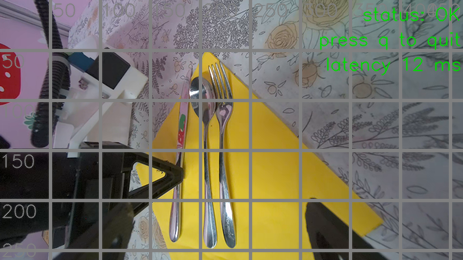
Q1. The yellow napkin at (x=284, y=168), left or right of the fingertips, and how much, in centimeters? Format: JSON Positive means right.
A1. {"right_cm": 5.5}

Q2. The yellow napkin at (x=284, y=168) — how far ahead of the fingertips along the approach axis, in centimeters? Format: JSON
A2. {"value_cm": 4.8}

